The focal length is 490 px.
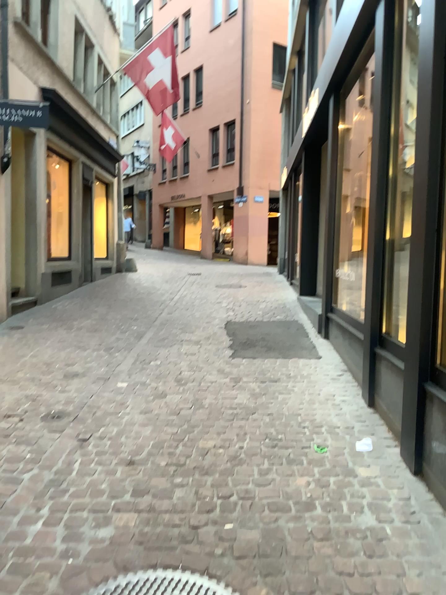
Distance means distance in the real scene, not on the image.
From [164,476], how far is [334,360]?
270cm

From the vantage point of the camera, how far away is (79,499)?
244 cm

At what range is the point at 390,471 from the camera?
269cm

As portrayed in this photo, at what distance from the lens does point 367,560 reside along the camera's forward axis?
6.45 feet

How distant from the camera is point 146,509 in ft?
7.73

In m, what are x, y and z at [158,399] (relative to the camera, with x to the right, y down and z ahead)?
(-0.50, 0.85, 3.86)

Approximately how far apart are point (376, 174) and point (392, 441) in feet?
5.82

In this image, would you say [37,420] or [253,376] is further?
[253,376]

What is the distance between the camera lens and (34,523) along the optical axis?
2252 mm

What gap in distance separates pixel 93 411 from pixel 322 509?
192 centimetres

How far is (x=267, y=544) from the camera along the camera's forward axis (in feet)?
6.82

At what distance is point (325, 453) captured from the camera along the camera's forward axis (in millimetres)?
2916

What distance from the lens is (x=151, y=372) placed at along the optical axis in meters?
4.62

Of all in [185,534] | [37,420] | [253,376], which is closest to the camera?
[185,534]

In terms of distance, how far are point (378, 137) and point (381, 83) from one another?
38cm

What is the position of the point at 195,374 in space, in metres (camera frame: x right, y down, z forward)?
(-0.25, 0.76, 4.53)

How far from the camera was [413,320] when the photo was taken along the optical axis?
2.52 metres

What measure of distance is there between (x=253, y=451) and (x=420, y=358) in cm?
112

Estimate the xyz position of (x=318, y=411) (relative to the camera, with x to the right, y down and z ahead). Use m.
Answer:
(0.70, 0.87, 3.58)

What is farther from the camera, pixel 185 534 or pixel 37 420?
pixel 37 420

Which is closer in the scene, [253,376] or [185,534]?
[185,534]

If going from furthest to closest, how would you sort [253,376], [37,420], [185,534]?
1. [253,376]
2. [37,420]
3. [185,534]

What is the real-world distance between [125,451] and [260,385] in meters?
1.52
